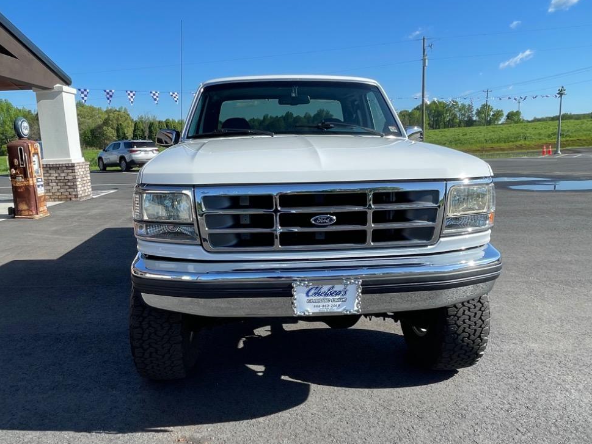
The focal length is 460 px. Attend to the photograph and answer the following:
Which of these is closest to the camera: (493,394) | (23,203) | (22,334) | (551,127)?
(493,394)

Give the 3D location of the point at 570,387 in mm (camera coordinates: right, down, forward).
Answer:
(1636, 985, 2793)

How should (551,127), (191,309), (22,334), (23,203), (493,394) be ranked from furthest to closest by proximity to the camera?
1. (551,127)
2. (23,203)
3. (22,334)
4. (493,394)
5. (191,309)

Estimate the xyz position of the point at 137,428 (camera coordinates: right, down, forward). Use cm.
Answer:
(-84, 110, 247)

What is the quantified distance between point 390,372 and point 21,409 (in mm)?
2225

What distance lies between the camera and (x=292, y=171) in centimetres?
233

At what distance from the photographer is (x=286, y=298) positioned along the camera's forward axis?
2283mm

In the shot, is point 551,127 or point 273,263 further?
point 551,127

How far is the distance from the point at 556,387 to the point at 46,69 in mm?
11684

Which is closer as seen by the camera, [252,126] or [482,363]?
[482,363]

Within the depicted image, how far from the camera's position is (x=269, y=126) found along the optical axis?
386 centimetres

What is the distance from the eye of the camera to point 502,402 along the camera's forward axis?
266 centimetres

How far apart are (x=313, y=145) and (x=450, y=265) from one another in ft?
3.66

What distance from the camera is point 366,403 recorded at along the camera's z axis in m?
2.67

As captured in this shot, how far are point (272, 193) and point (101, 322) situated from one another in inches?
95.3

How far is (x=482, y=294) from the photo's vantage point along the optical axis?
2.51m

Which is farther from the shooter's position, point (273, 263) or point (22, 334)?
point (22, 334)

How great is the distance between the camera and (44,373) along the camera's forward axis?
10.1ft

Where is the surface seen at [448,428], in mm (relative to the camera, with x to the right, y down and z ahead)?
(789, 1071, 2431)

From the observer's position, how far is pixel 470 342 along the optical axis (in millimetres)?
2787

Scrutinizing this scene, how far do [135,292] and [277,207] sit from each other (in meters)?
0.97

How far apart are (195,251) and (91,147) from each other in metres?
82.6

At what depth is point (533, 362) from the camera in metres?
3.12
